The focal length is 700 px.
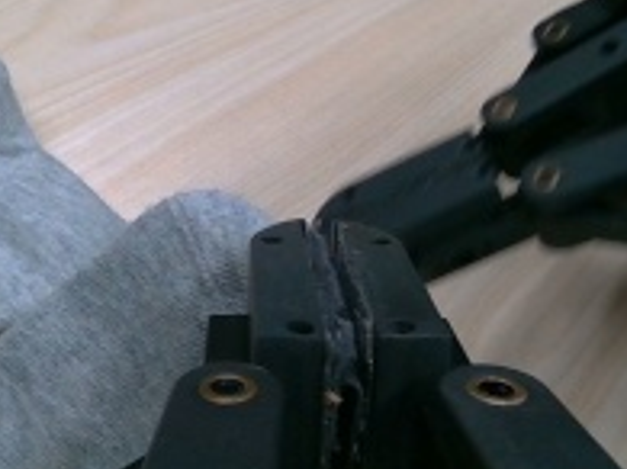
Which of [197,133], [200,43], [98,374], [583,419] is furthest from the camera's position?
[200,43]

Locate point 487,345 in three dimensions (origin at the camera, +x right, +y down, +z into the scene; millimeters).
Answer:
(50, 32, 206)

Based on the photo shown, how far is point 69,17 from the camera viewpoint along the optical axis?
0.805ft

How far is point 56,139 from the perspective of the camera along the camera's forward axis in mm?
208

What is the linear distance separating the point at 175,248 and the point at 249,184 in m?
0.114

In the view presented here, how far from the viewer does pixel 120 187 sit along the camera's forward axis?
0.203m

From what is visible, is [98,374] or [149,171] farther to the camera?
[149,171]

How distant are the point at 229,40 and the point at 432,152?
0.132 m

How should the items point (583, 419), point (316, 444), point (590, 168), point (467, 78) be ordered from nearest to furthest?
point (316, 444) → point (590, 168) → point (583, 419) → point (467, 78)

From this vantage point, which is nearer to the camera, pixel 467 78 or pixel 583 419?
pixel 583 419

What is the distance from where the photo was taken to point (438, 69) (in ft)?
0.944

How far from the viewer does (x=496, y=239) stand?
0.478 feet

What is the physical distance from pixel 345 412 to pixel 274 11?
0.229 meters

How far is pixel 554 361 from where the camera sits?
8.24 inches

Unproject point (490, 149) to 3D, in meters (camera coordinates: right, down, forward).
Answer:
(0.038, -0.019, 0.156)

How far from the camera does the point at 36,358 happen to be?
106 millimetres

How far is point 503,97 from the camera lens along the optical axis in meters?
0.157

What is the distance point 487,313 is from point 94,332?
13.8 cm

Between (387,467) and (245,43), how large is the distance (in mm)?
215

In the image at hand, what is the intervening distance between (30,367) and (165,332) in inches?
0.86

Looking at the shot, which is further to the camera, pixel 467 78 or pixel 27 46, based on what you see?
pixel 467 78

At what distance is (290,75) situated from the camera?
0.849 ft

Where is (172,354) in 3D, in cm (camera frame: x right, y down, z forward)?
(-2.2, 1.9, 10.8)
